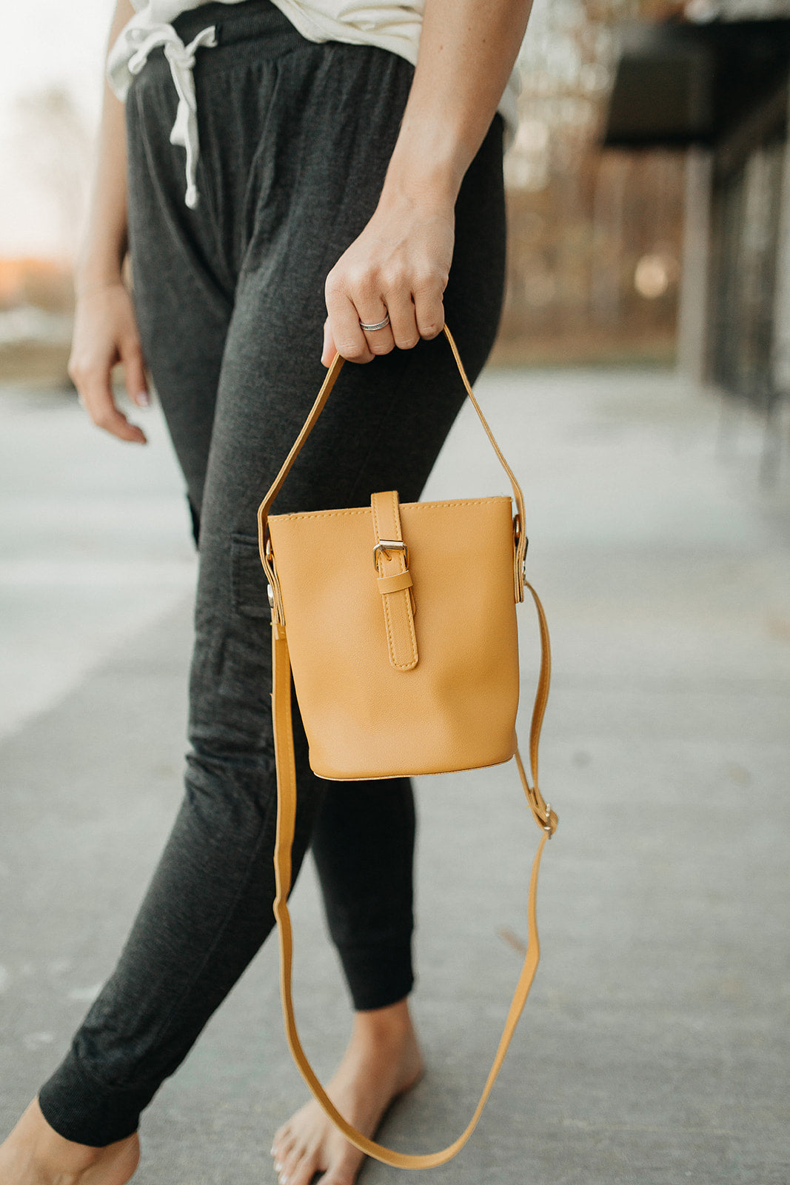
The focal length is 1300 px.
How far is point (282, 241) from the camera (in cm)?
88.0
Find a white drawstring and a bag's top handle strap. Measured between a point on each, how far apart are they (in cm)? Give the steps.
White drawstring: pixel (183, 89), depth ≈ 88.5 cm
Bag's top handle strap: pixel (310, 426), depth ≈ 83.4 cm
Gap in the image plane ≈ 25.2 cm
Depth gap = 88.5 - 83.4 = 5.1 cm
Distance = √(gap in the image plane² + depth gap²) = √(25.2² + 5.1²) = 25.7 cm
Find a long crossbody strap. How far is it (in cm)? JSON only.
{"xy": [286, 883], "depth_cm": 89.2}
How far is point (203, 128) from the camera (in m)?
0.91
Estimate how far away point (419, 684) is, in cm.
82.6
